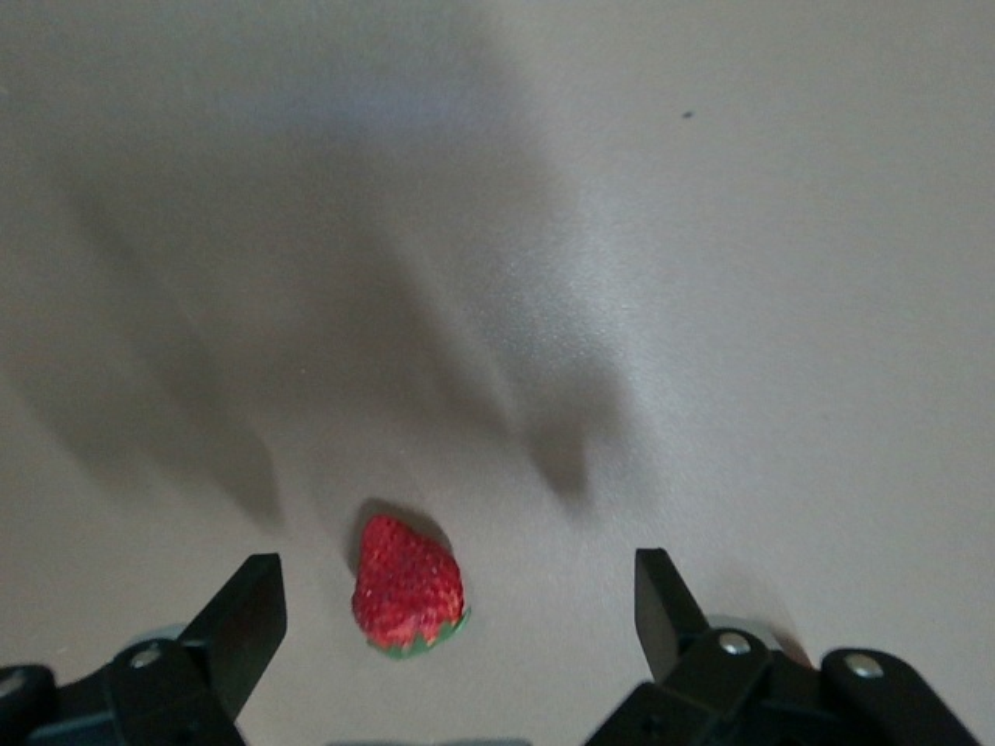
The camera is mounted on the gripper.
distance from fingertips to the red strawberry near column 409, row 606: 15 mm
